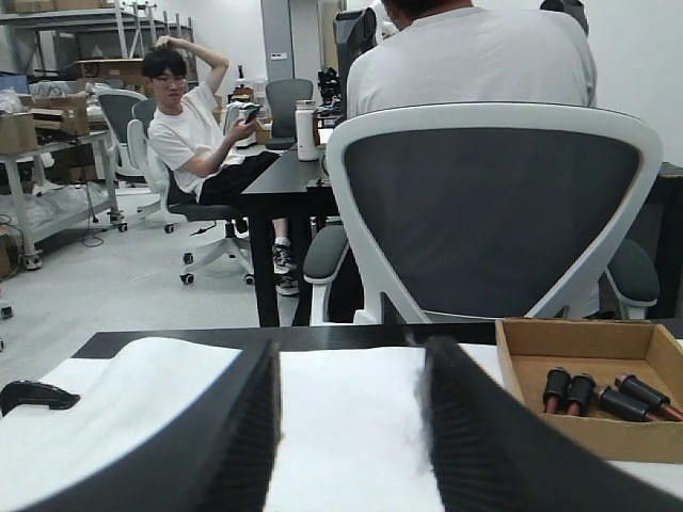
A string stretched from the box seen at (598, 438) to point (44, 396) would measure 48.4cm.
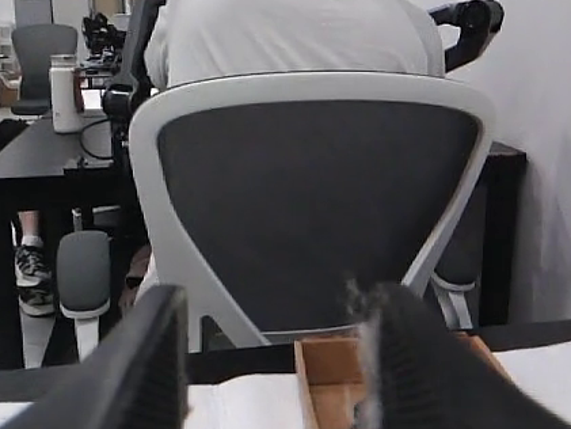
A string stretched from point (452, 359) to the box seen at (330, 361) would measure 49.5cm.
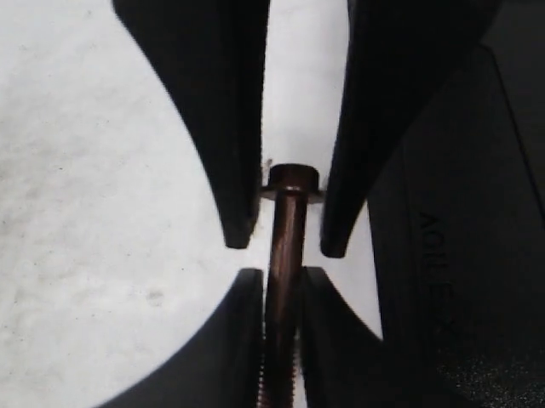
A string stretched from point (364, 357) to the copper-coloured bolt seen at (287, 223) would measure 4.8cm.
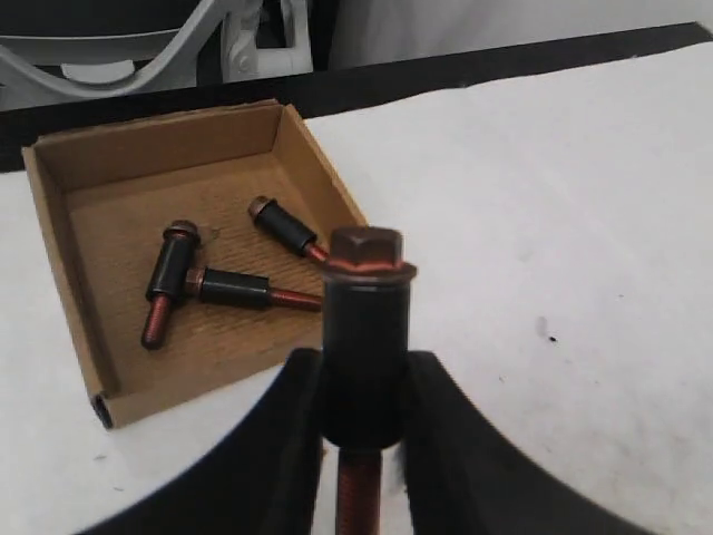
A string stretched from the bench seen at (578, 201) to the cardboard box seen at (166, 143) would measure 28.4cm.
